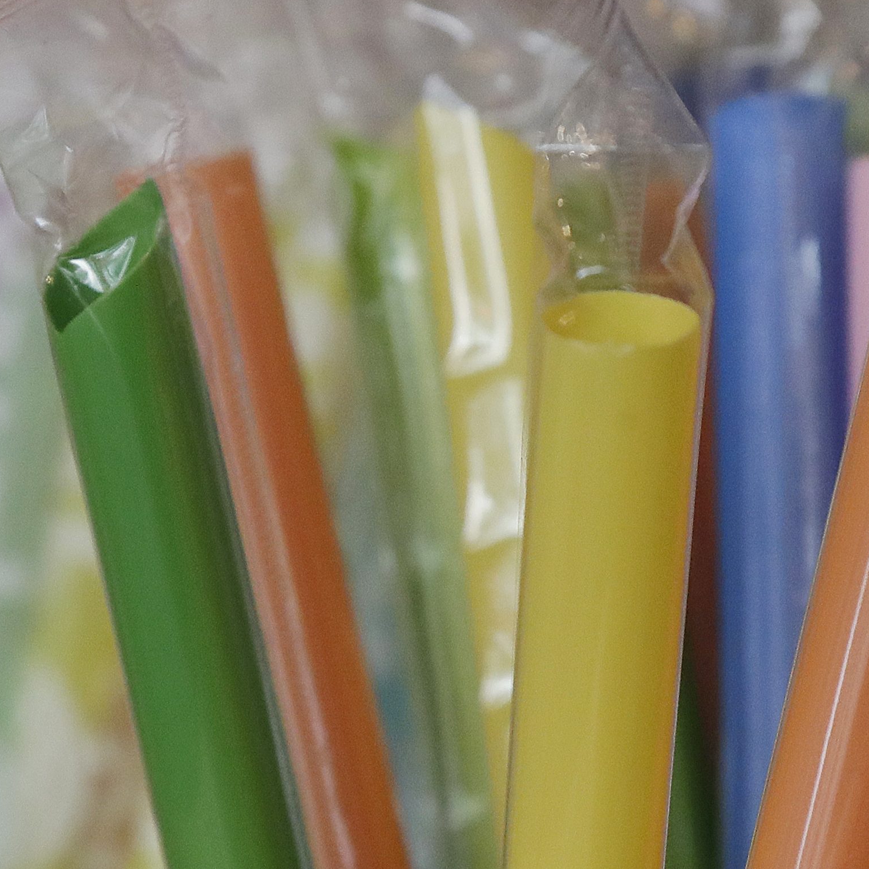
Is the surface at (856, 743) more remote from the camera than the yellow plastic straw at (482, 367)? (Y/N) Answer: N
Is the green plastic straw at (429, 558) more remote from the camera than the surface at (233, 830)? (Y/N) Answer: Y
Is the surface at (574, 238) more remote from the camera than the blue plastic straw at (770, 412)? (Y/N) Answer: N
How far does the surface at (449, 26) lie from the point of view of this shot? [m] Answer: Depth: 0.243 metres.
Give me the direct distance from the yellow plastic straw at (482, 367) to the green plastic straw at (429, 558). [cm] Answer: Around 2.3 centimetres, point to point.
